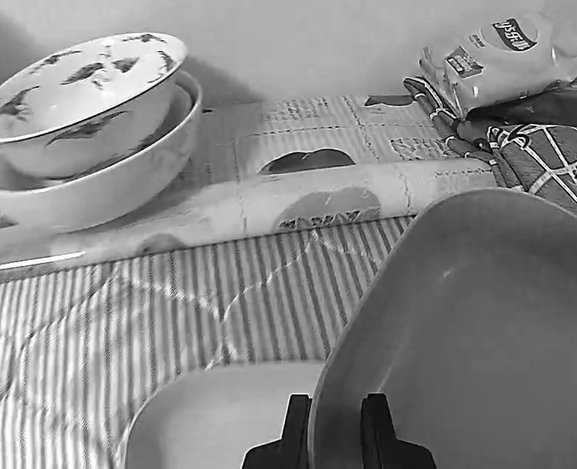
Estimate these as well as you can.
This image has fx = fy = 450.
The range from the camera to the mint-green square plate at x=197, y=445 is 22 cm.
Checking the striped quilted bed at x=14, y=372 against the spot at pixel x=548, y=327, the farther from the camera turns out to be the striped quilted bed at x=14, y=372.
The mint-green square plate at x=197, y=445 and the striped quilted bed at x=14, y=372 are 15 cm apart.
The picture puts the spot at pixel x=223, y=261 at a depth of 32 cm.
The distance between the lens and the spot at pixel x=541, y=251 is 15 cm.
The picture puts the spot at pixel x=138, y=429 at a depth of 21 cm.
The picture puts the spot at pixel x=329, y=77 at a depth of 47 cm.
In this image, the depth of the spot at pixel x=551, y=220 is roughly 14 cm.
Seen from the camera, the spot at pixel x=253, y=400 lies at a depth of 23 cm.
